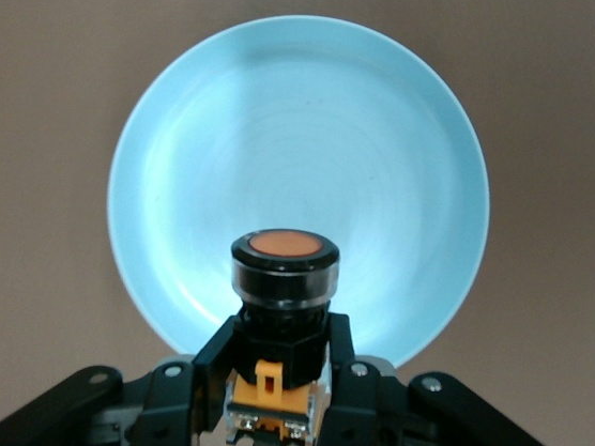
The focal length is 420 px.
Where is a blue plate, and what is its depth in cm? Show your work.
Location: (308, 123)
Endpoints: (110, 175), (488, 199)
Size in the image = √((488 - 110)² + (199 - 175)²) = 379 px
Actual size ≈ 18.6 cm
Distance from the camera = focal length × actual size / size in the image = 420 × 18.6 / 379 = 20.6 cm
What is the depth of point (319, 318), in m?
0.137
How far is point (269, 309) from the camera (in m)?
0.125
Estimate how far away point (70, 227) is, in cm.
21.7
